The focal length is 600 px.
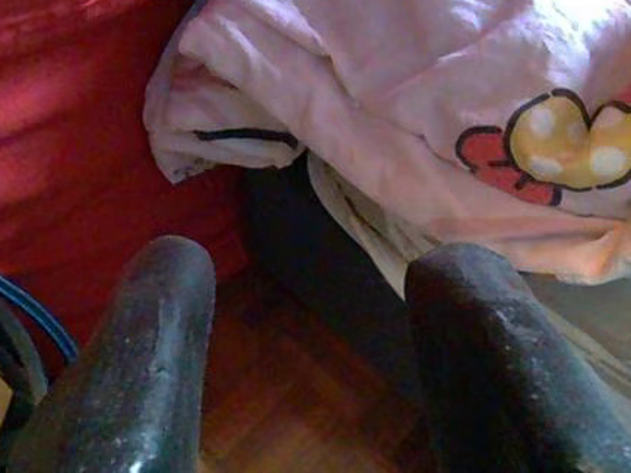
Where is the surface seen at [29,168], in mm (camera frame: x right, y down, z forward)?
(-191, -46, 378)

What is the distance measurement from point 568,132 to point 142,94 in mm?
280

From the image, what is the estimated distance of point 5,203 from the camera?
37.9cm

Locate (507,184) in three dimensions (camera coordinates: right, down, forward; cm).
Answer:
(9.0, -2.4, 28.5)

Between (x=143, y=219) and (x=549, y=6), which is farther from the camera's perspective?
(x=143, y=219)

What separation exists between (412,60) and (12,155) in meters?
0.25

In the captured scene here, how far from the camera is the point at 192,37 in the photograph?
1.133 ft

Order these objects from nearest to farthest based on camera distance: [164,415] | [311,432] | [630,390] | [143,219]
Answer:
[164,415]
[630,390]
[143,219]
[311,432]

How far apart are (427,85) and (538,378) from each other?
0.26 metres

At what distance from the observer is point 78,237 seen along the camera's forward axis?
45.5cm

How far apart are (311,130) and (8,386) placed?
0.26m

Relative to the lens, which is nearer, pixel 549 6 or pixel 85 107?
pixel 549 6

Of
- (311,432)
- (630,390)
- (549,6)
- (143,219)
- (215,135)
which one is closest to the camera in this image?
(549,6)

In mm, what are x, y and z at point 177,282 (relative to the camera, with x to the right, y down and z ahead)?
(-20, 7, 84)

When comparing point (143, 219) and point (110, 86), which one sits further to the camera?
point (143, 219)

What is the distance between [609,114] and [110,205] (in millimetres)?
356

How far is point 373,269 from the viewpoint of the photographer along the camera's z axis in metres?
0.46

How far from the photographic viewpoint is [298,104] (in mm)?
336

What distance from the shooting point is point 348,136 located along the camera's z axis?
0.33m

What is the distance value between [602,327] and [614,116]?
0.409ft

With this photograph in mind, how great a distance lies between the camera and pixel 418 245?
0.39 m

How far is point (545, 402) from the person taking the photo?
0.06 meters

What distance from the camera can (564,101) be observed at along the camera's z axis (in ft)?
0.90
